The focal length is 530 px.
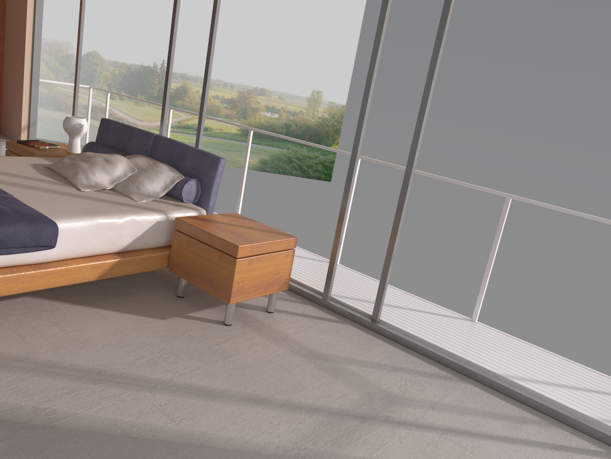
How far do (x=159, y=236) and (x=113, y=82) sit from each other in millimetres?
20911

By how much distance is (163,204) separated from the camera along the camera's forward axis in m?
3.79

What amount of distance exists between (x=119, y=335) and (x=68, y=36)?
72.2ft

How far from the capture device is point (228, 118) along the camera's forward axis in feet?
77.3

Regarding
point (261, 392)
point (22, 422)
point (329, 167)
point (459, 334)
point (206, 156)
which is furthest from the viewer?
point (329, 167)

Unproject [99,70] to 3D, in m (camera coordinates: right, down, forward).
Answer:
(-8.59, -6.63, 22.05)

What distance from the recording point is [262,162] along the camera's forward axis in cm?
2443

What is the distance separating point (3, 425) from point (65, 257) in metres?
1.18

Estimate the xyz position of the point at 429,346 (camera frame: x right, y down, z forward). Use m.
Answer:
(0.84, 0.78, 3.56)

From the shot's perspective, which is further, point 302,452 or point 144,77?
point 144,77

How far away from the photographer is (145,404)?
2.47 m

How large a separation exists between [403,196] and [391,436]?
158 cm

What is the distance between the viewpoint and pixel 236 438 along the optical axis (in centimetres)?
236

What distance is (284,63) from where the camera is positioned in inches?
920

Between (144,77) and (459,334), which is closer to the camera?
(459,334)

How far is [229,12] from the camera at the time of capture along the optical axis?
2238 centimetres

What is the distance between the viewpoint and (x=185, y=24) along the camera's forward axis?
873 inches

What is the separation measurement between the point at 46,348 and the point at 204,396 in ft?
2.95

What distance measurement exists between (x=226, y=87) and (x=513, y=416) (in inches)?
866

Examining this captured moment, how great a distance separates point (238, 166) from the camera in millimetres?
24264

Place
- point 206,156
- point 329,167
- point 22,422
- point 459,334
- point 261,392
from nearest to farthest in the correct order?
point 22,422 → point 261,392 → point 459,334 → point 206,156 → point 329,167

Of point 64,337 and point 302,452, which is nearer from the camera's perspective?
point 302,452

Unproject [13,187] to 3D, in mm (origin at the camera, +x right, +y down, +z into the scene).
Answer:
(-1951, -281, 3535)
